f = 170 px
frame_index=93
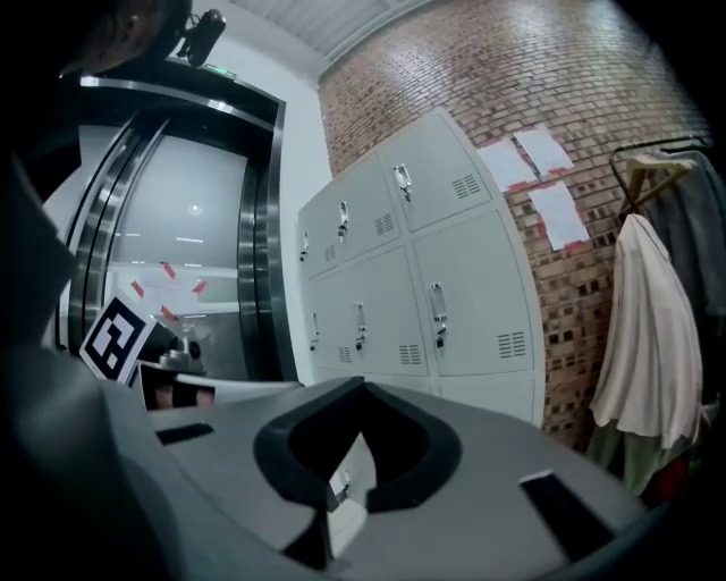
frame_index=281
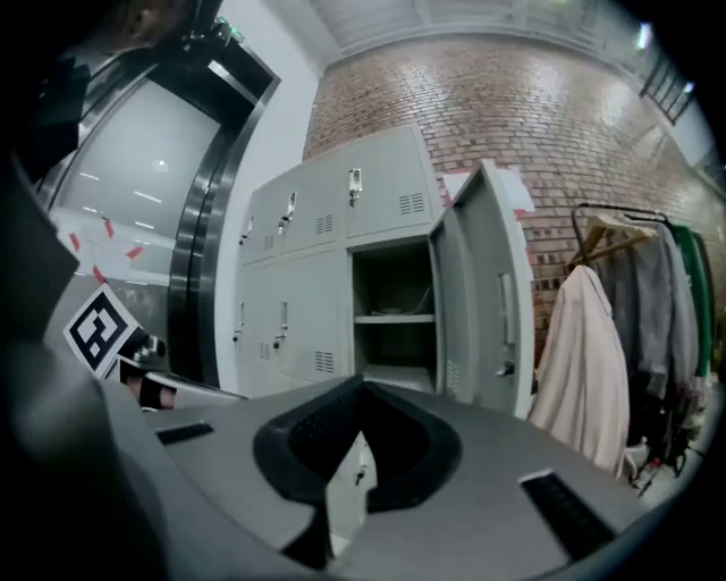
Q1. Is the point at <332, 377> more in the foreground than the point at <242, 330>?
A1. yep

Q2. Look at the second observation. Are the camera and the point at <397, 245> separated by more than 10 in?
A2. yep

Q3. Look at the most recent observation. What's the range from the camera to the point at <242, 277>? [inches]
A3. 27.7

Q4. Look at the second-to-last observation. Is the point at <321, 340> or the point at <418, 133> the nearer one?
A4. point at <418, 133>

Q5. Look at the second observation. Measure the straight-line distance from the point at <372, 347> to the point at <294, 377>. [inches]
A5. 13.4

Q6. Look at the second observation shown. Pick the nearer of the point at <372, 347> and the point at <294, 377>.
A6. point at <294, 377>

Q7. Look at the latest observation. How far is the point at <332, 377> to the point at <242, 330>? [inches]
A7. 19.6

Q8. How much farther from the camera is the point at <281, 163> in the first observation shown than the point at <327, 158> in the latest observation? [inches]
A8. 15.0

